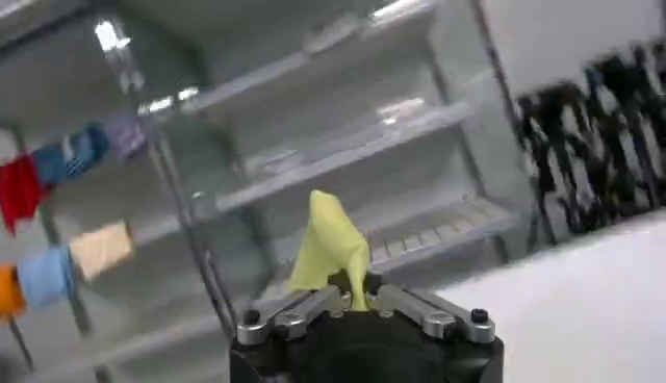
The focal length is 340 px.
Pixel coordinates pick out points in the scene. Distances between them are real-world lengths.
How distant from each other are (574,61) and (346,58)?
1.092 metres

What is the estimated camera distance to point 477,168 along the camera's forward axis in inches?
51.42

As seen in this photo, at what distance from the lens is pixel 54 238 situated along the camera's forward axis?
161.5 centimetres

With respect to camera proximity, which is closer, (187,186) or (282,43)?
(187,186)

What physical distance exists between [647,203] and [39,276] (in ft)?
6.743

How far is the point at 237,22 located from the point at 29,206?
102.0 cm

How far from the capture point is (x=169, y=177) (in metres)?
1.002

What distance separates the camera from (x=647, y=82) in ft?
4.024

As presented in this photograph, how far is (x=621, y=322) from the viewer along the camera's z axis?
399 mm

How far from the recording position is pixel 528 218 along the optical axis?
39.07 inches

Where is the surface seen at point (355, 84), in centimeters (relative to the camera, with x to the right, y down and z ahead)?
(8.9, -46.1, 142.3)

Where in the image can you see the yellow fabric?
(331, 249)

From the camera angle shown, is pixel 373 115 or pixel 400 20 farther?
pixel 373 115

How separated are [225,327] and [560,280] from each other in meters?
0.890

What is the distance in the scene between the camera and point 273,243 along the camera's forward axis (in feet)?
4.858

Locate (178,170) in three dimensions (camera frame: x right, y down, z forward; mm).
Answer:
(-461, -77, 1014)

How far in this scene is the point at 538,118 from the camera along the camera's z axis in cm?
116.8
